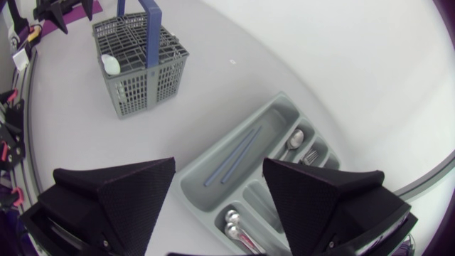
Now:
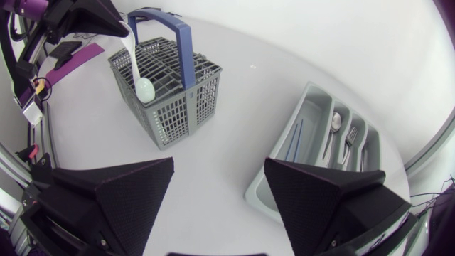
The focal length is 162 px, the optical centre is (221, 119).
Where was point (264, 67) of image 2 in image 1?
[244, 66]
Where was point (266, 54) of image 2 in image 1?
[253, 54]
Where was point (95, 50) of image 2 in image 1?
[95, 8]
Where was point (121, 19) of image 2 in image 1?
out of view
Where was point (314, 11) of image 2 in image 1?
[315, 27]
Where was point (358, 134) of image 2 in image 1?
[317, 159]
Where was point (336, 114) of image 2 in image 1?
[299, 132]
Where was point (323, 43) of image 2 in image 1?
[314, 60]
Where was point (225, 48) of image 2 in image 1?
[214, 36]
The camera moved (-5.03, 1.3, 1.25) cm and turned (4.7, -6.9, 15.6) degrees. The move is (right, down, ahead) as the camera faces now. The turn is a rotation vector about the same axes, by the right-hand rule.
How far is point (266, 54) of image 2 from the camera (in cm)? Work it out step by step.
Same point in image 1: (253, 54)
Lens distortion: too large to triangulate
Depth ≈ 59.6 cm
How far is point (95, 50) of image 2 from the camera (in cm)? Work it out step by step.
Same point in image 1: (95, 8)
Lens distortion: too large to triangulate
Depth ≈ 55.6 cm
